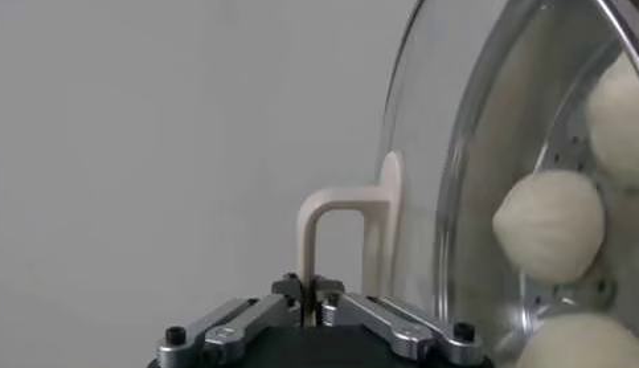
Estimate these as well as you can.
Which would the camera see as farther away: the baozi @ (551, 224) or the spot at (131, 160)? spot at (131, 160)
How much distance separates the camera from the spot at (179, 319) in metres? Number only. 0.606
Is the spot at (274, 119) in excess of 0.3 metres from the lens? yes
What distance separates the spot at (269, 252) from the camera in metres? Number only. 0.593
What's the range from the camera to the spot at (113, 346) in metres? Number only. 0.614
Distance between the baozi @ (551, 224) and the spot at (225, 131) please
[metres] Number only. 0.399
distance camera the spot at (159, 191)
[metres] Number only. 0.578
